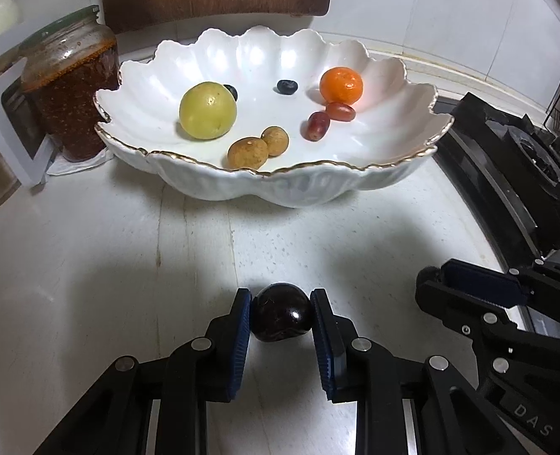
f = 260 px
**Question:** Work out whether the spot at pixel (273,72) or the bowl seen at (388,173) is the more distant one.
**Answer:** The spot at pixel (273,72)

**Question:** Please report the distance between the lens and the plum seen at (282,317).
**Answer:** 10.3 centimeters

**Question:** From where this photo was taken, how far away is the spot at pixel (161,289)?
**Answer:** 13.7 centimeters

**Question:** Find the depth of the spot at pixel (292,424).
**Answer:** 10.0 centimeters

**Question:** What's the 3D distance the spot at pixel (213,36) to the spot at pixel (116,274)?
**Answer:** 27.3 centimeters

**Question:** Depth of the spot at pixel (170,361) from the viewer?
**Answer:** 6.7 centimeters

